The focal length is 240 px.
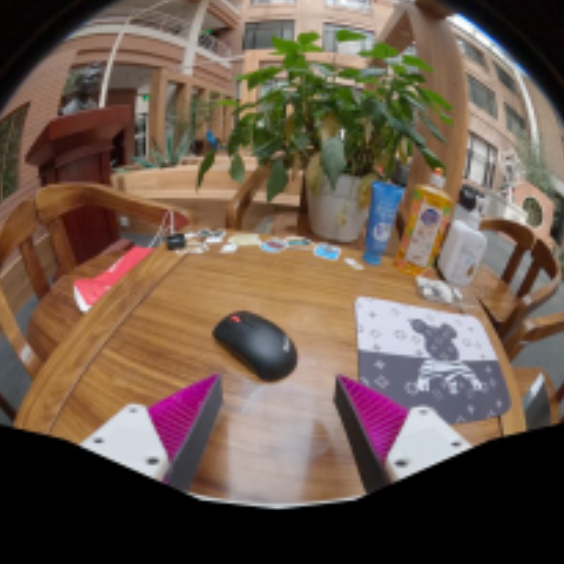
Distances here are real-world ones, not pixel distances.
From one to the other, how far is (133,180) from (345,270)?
2504mm

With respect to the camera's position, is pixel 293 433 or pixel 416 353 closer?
pixel 293 433

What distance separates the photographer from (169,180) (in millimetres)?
1922

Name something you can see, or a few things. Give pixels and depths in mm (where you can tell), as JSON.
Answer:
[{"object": "wooden table", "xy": [163, 328], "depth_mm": 270}, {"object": "patterned grey mouse mat", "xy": [430, 356], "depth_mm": 261}, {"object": "blue carton", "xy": [386, 221], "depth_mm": 407}, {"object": "black computer mouse", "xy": [254, 342], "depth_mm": 237}, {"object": "potted green plant", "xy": [328, 136]}]

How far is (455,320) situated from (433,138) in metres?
1.37

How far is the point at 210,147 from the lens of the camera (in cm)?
526.8

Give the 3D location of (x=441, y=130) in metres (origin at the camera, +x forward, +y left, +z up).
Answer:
(0.989, -0.988, 0.949)

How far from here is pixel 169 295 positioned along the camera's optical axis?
0.32 m

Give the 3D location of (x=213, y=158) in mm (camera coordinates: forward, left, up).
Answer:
(822, 265, 485)

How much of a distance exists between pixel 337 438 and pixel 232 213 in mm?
726

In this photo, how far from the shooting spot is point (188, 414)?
9.8 centimetres

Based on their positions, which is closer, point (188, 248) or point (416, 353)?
point (416, 353)

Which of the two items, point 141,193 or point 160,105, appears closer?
point 141,193

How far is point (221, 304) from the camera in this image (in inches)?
12.63

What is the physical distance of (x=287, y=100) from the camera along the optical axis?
0.64 meters

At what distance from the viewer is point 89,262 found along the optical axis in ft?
2.30

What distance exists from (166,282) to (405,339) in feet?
1.19

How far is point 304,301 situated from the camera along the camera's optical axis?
0.34 m
